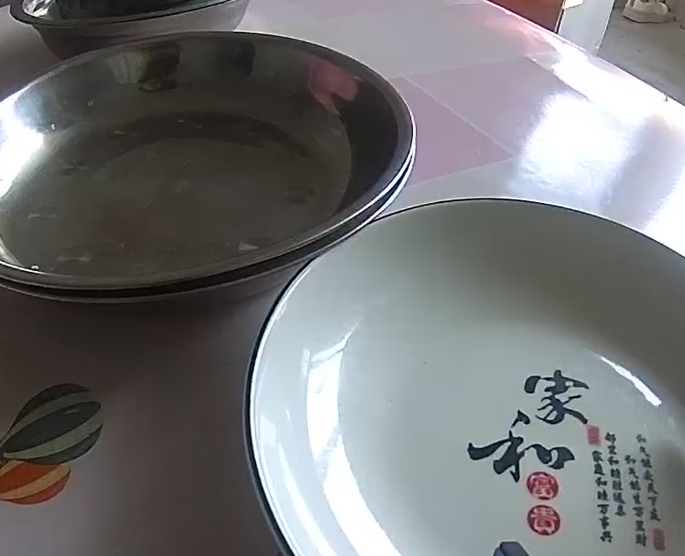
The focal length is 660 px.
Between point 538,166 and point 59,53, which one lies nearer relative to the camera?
point 538,166

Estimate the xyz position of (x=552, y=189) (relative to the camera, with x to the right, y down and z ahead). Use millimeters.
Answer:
(100, -46, 309)

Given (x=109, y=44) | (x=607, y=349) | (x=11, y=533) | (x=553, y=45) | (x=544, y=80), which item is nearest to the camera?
(x=11, y=533)

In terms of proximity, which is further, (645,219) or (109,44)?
(109,44)

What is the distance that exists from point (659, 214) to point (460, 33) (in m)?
0.217

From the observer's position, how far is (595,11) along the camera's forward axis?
1.117 m

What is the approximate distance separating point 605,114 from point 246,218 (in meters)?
0.244

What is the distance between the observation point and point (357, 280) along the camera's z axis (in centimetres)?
19.6

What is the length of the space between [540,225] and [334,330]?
0.083 meters

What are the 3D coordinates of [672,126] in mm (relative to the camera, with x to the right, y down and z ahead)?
(210, -107, 386)

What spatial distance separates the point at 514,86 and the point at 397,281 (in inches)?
9.51

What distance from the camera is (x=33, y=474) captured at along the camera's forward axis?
178mm

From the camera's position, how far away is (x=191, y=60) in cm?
31.6

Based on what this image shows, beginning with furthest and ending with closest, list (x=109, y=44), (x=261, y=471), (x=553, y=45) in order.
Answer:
(x=553, y=45)
(x=109, y=44)
(x=261, y=471)

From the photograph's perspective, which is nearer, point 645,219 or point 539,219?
point 539,219

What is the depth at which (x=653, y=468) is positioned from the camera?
0.178 metres

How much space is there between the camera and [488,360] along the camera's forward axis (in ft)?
0.648

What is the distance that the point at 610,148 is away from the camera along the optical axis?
348 millimetres

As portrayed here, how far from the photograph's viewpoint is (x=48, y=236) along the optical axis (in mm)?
250

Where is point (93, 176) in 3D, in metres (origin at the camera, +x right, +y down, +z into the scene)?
(-0.112, -0.049, 0.282)

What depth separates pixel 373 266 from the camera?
201 millimetres

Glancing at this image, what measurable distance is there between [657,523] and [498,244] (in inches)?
4.05

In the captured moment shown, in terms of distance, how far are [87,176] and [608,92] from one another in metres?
0.325
